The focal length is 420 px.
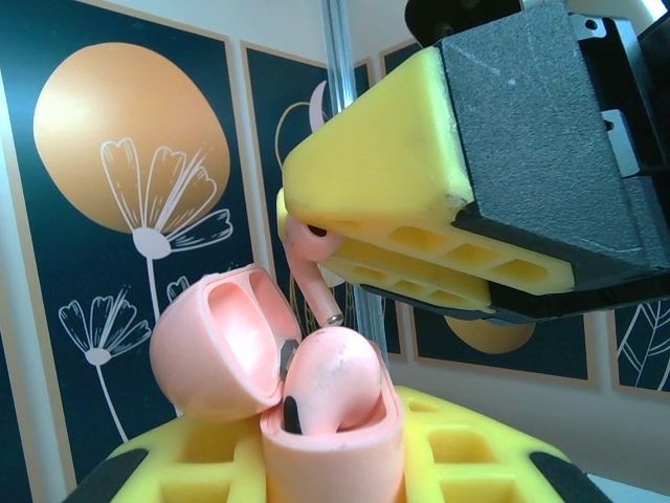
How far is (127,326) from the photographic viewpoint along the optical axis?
0.55m

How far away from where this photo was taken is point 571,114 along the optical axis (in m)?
0.08

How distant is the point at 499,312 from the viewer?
119 millimetres

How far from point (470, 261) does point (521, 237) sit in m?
0.02

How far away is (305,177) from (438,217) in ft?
0.10

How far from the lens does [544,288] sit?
0.294 ft

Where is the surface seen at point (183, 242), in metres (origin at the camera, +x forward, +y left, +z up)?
(0.610, 0.220, 0.017)

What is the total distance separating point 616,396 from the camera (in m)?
0.63

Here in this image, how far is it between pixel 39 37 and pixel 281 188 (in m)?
0.40

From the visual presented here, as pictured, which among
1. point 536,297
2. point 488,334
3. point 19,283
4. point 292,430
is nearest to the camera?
point 292,430

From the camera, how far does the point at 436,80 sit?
76 millimetres

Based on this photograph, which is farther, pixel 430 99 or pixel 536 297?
pixel 536 297

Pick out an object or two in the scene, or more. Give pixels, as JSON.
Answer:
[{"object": "open coral-orange charging case", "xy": [331, 431]}]

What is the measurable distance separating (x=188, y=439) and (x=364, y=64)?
87.7cm

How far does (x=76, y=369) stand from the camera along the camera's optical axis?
500 millimetres

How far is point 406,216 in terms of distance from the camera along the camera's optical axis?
0.247ft

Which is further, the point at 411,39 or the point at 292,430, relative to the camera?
the point at 411,39

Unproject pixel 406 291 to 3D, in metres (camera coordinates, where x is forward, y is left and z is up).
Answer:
(0.125, -0.022, -0.011)
